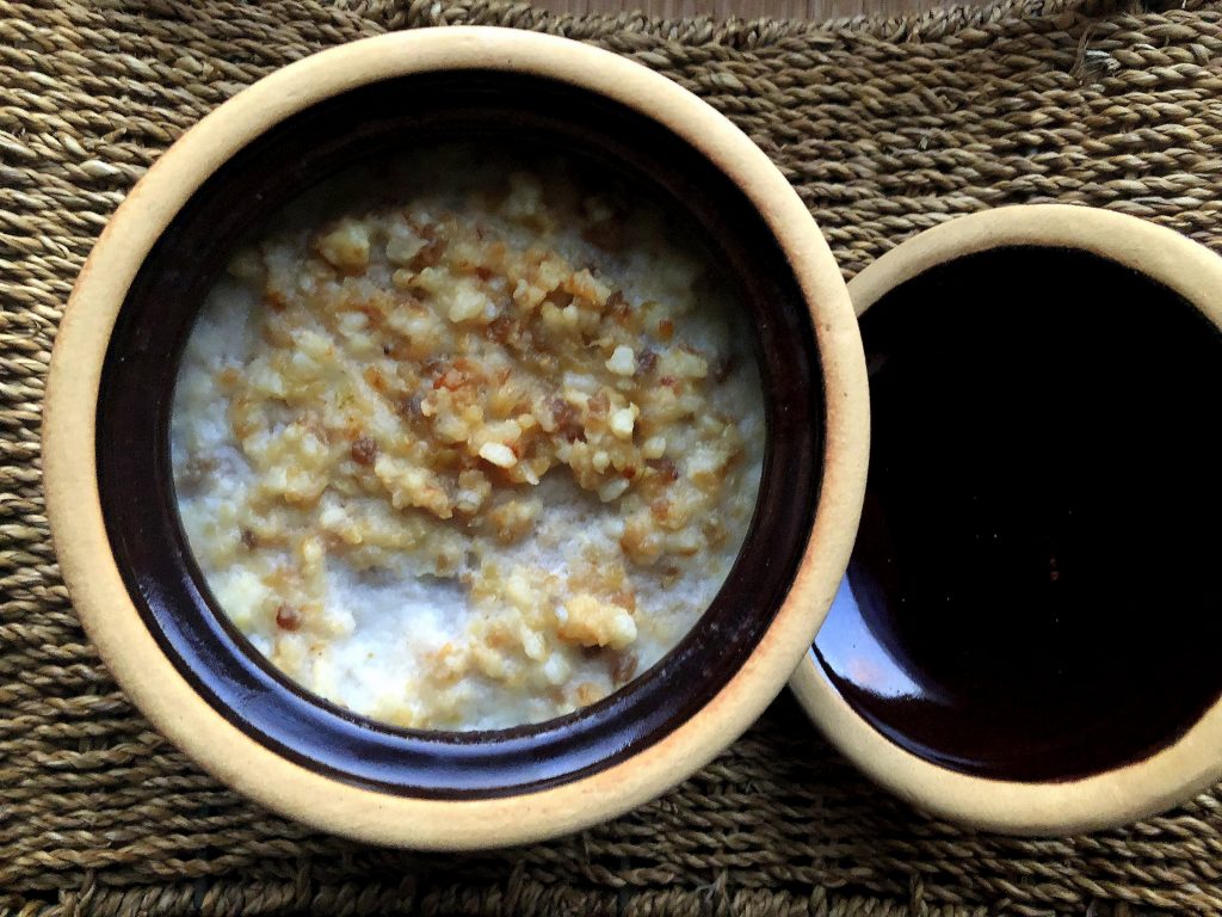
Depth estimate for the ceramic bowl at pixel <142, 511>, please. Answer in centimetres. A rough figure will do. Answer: 28
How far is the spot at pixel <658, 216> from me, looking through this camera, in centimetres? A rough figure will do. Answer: 30
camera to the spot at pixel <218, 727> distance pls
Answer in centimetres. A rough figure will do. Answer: 27
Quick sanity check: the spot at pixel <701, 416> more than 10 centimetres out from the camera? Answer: yes
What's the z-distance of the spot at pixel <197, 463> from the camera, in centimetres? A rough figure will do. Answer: 29
